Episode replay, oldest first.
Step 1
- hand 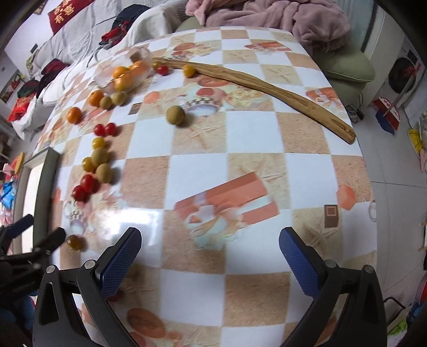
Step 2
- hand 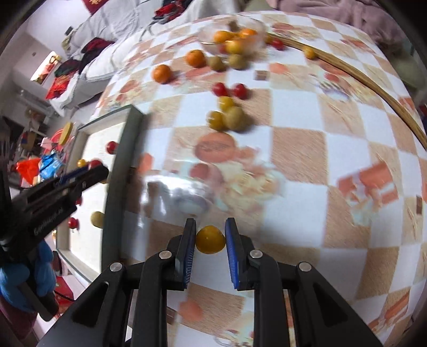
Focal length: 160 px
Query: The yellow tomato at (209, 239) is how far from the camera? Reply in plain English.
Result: I'd estimate 113 mm.
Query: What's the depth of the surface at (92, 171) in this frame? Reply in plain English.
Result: I'd say 143 mm.
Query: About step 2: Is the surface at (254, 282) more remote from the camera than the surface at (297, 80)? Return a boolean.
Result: False
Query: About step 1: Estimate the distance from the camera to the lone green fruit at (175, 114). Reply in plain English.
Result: Close to 188 mm.
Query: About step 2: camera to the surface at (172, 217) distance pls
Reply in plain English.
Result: Looks like 189 mm.
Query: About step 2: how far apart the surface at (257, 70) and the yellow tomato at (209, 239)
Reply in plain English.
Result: They're about 243 mm apart.
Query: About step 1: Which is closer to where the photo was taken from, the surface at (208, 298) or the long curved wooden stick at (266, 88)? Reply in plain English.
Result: The surface at (208, 298).
